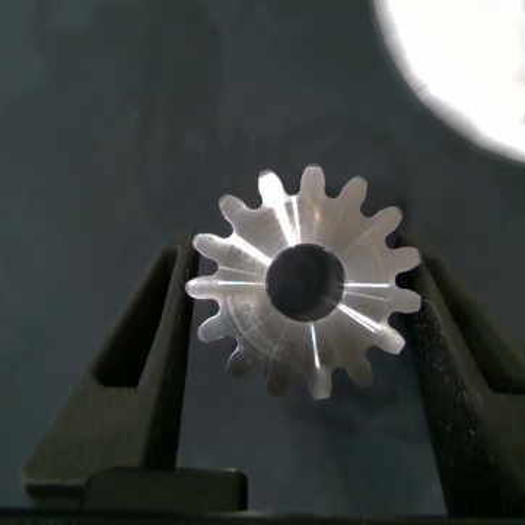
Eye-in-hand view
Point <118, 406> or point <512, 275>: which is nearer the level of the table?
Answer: point <512, 275>
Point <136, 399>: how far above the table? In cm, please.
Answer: 10.7
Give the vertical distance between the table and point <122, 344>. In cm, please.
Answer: 9.6
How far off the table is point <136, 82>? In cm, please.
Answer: 0.0
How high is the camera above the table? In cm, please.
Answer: 17.7
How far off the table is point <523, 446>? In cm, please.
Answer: 10.8
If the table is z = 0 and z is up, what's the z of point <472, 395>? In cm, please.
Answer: 10.0
